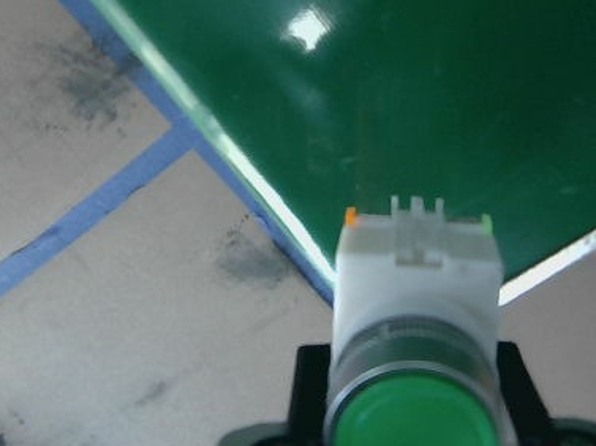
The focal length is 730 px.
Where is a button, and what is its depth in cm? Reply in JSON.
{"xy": [414, 378], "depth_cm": 10.5}
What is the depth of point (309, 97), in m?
0.180
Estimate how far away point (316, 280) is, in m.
0.279
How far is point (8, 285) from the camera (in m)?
0.287
